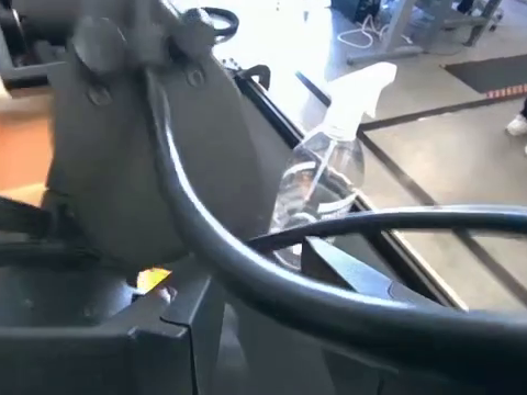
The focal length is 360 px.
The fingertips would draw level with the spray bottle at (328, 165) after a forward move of 26 cm.
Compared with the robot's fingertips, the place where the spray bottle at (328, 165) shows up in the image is higher.
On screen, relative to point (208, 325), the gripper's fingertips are higher.
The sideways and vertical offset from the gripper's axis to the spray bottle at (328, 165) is 8 cm to the right and 4 cm down.
